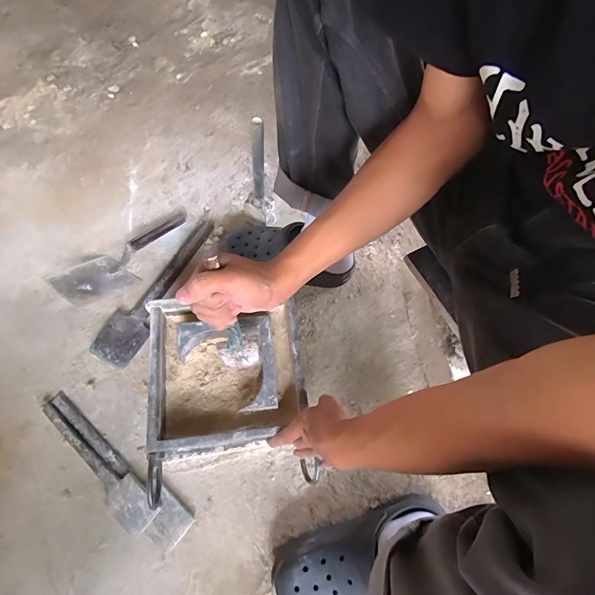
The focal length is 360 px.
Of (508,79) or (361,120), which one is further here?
(361,120)

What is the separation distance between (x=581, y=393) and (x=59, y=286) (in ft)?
2.415

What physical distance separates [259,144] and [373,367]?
0.445 metres

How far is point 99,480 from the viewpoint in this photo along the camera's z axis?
0.597m

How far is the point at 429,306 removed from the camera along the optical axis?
0.625m

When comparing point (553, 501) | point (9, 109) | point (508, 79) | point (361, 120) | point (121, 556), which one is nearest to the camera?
point (553, 501)

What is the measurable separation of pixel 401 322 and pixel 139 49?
107.4cm

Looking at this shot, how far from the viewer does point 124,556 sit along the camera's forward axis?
55.6 cm

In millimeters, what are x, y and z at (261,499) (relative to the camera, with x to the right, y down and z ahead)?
(-59, 331, 589)

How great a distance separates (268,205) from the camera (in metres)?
0.739

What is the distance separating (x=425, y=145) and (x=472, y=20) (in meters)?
0.130

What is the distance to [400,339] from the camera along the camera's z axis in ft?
2.292

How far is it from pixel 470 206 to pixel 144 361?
590 mm

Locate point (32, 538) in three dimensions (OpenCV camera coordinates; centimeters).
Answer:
(-41.9, 38.2, 57.0)

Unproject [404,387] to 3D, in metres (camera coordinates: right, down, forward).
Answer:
(0.198, 0.167, 0.666)

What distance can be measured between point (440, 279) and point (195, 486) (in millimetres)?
515

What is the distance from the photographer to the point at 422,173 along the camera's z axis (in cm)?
38.1

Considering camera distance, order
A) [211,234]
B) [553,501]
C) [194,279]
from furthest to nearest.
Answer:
1. [211,234]
2. [194,279]
3. [553,501]

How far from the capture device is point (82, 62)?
1.013 meters

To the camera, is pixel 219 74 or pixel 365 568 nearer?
pixel 365 568

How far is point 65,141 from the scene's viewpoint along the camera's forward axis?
0.885 m

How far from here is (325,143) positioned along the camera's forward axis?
0.522 m

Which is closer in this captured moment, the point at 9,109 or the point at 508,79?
the point at 508,79
